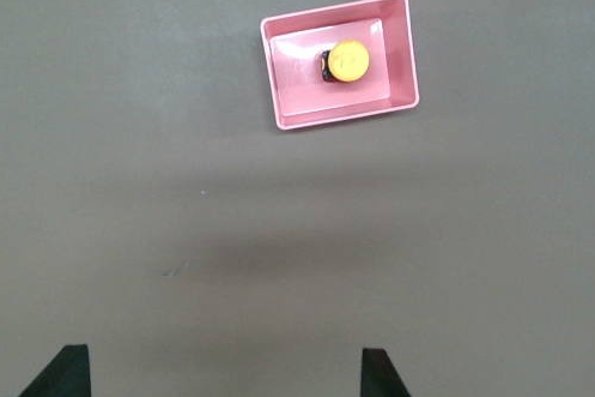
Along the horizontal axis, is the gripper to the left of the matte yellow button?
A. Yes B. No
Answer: A
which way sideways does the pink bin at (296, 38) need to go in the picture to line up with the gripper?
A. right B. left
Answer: B
